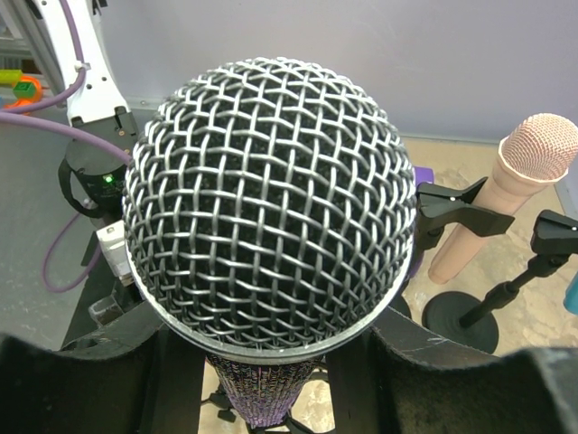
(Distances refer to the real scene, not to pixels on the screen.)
Query: Pixel (x=87, y=280) to pixel (x=32, y=271), how far?
Result: roughly 9.4 centimeters
Query: Distance, pixel (x=414, y=61) to pixel (x=40, y=180)?
Result: roughly 73.0 centimeters
Query: Is pixel (x=310, y=38) nearer to the point the photo was taken from than pixel (x=32, y=271)? Reply YES or NO.
Result: NO
Query: Checking: how far is pixel (x=40, y=180) from my camera right now?
Result: roughly 70.3 centimeters
Query: What's the distance from my viewpoint to pixel (x=303, y=86)?
Result: roughly 7.4 centimeters
Query: Depth comparison between pixel (x=178, y=115) and pixel (x=414, y=61): which is farther?
Result: pixel (x=414, y=61)
Query: How far is pixel (x=87, y=280) from me, looking through this camera?
Result: roughly 60.2 centimeters
Query: Can you estimate how far pixel (x=178, y=115) is from pixel (x=310, y=38)?
Result: roughly 71.0 centimeters
